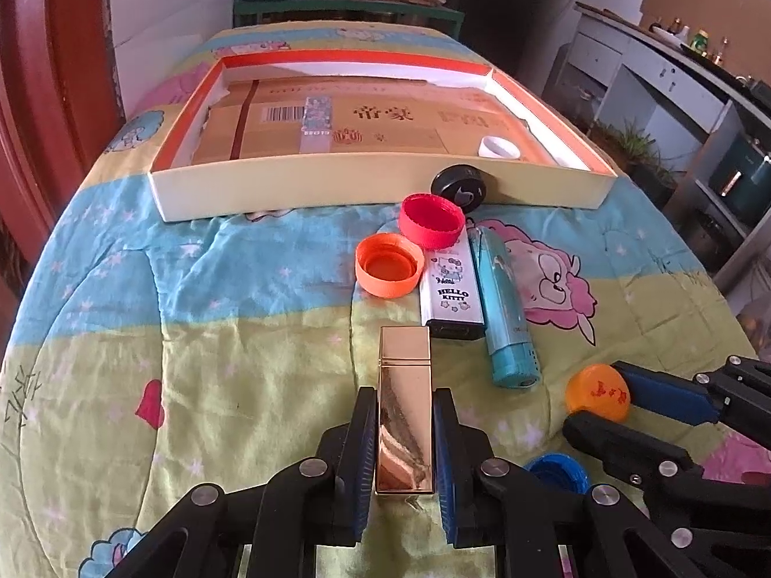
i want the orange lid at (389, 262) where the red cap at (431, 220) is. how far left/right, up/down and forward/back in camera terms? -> Right: 0.020 metres, up: 0.021 metres and forward: 0.006 metres
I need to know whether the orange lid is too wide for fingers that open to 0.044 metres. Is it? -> No
